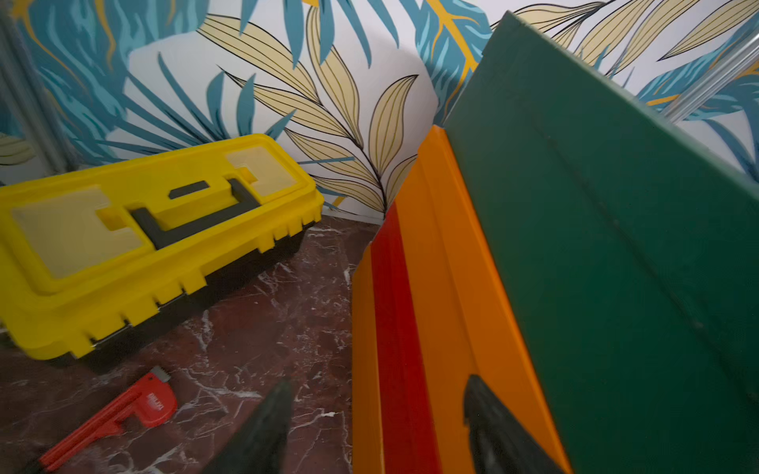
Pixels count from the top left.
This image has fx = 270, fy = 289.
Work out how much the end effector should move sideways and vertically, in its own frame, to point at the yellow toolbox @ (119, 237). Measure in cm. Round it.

You'd move 27 cm to the left and 4 cm down.

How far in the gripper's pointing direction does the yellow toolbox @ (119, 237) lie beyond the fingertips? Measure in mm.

Still 185 mm.

